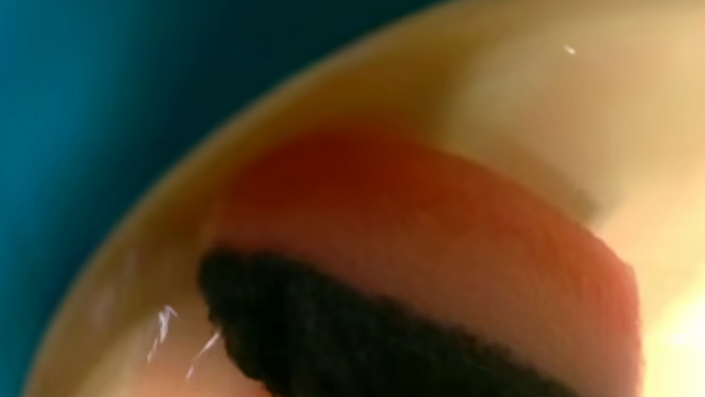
the surface at (x=702, y=69) z distance from camera: 8 centimetres
distance the surface at (x=682, y=192) to the surface at (x=292, y=242): 6 centimetres
the surface at (x=36, y=295) range from camera: 9 centimetres
